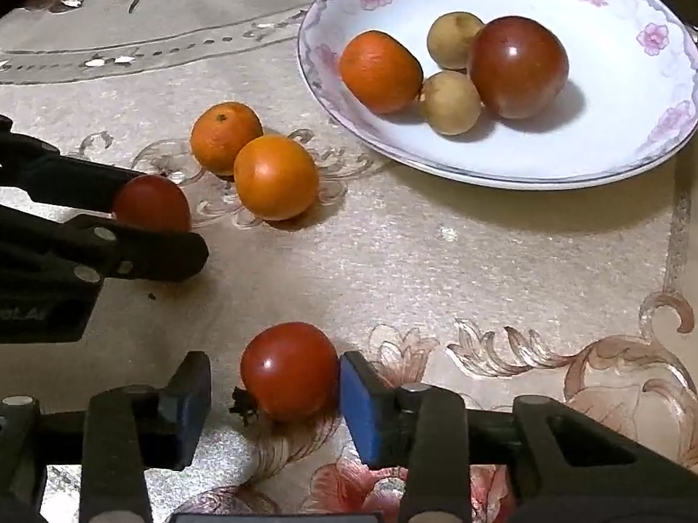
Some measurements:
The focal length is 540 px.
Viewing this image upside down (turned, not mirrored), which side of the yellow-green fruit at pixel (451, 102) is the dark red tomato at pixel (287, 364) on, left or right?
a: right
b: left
a
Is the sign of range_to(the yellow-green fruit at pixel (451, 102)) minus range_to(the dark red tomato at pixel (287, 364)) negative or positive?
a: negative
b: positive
b
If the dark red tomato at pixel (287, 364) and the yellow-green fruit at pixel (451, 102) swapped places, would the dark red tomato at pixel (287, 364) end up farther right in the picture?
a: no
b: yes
b
